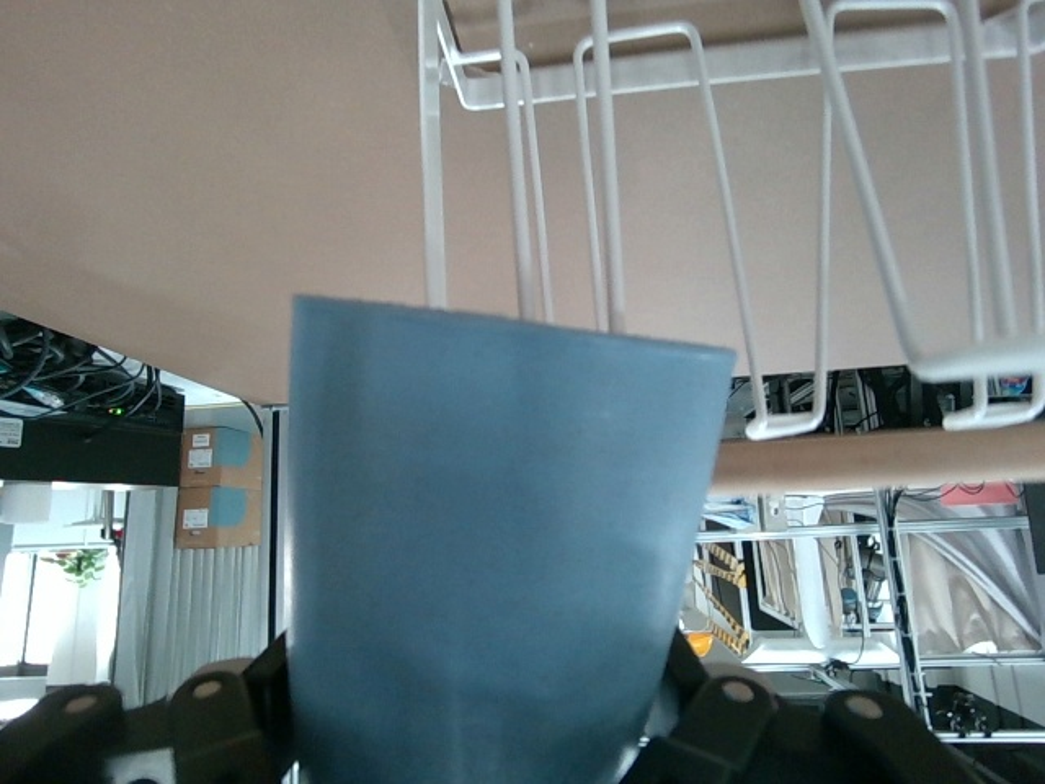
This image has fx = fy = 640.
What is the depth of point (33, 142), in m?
0.29
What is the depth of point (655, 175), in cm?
34.1
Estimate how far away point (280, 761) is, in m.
0.11
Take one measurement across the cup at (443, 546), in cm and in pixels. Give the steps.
Real span ~ 6.4 cm
Edges: (292, 539), (687, 559)
Span in the image = sqrt((687 - 292)**2 + (559 - 539)**2) = 396 px
